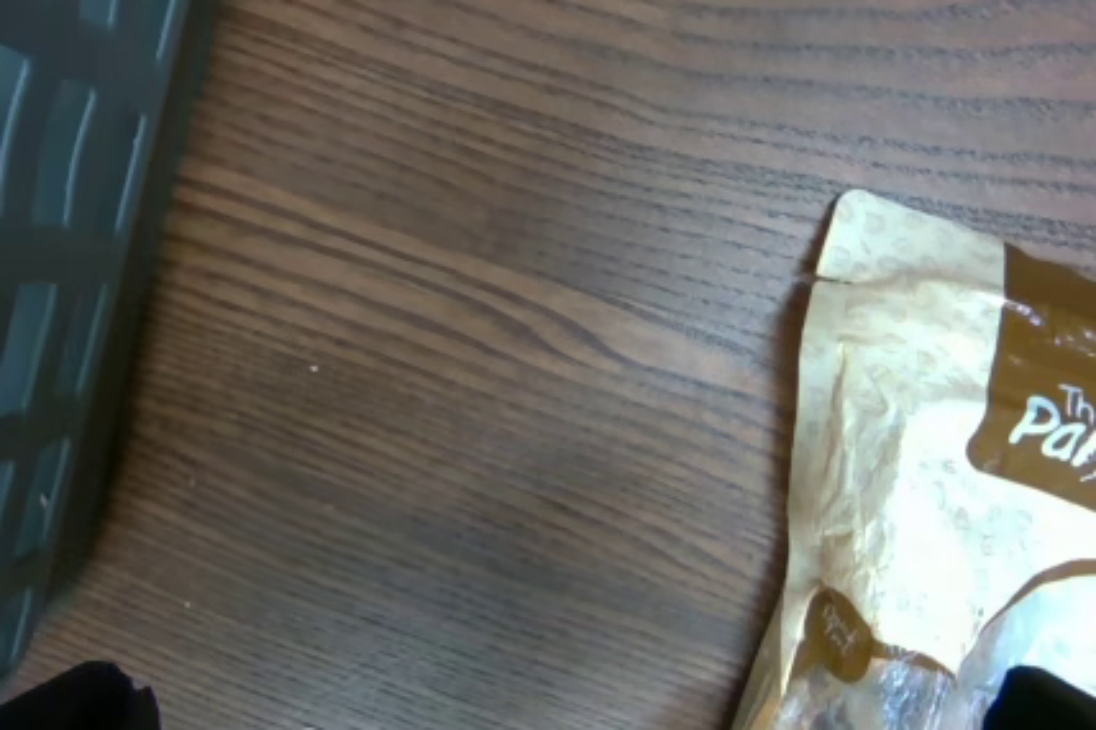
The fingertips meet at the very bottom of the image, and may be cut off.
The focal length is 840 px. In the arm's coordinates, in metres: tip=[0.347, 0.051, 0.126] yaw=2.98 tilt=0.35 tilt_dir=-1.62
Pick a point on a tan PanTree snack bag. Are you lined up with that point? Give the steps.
Tan PanTree snack bag: at (1076, 480)
Going straight down, the gripper lands at: (557, 492)
Gap right in the picture ≈ 0.123 m
Gap up in the picture ≈ 0.011 m
Picture right, in the arm's axes = (cos(yaw), sin(yaw)) = (cos(2.98), sin(2.98)) = (-0.987, 0.161)
Picture up, in the arm's axes = (-sin(yaw), cos(yaw)) = (-0.161, -0.987)
Move = gap right * picture right + gap up * picture up = 0.123 * (-0.987, 0.161) + 0.011 * (-0.161, -0.987) = (-0.123, 0.009) m
New position = tip + move = (0.347, 0.051) + (-0.123, 0.009) = (0.224, 0.060) m
Distance to move = sqrt((-0.123)^2 + 0.009^2) = 0.123 m
Lined up (within 0.02 m)? 0.123 >= 0.02, so no
